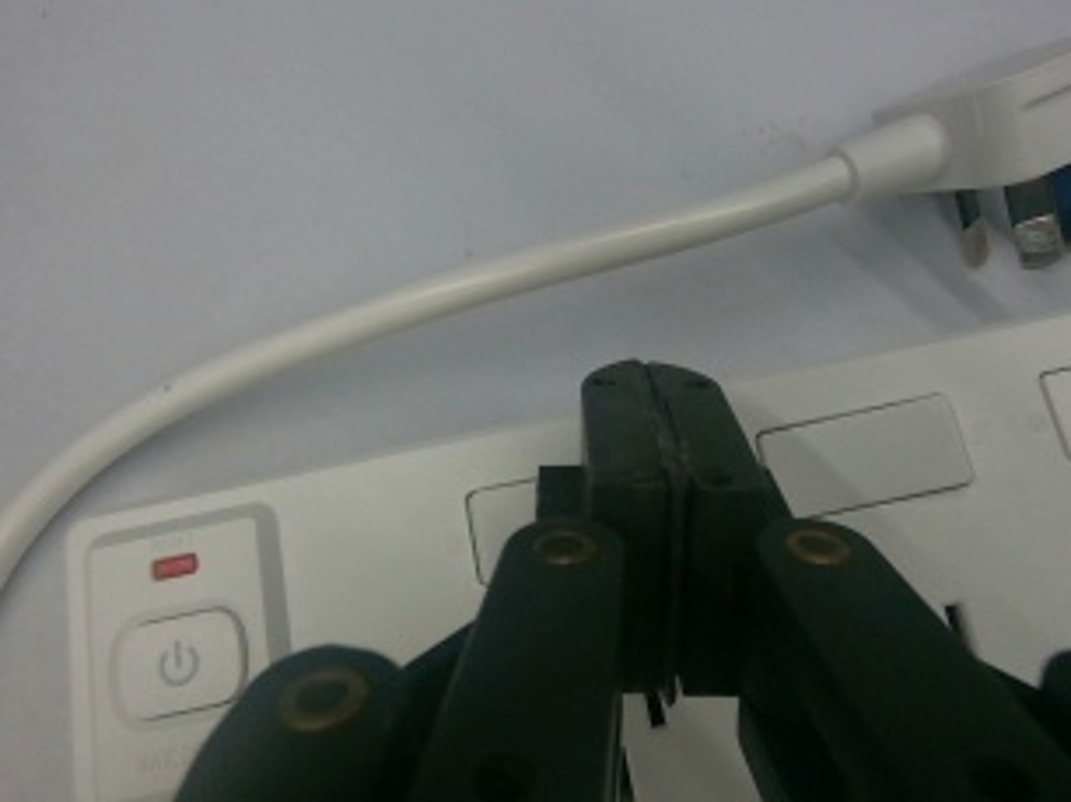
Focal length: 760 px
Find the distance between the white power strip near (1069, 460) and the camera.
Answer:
4.3 inches.
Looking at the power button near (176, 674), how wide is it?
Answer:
0.7 inches.
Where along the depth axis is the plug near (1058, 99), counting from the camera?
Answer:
4.5 inches.
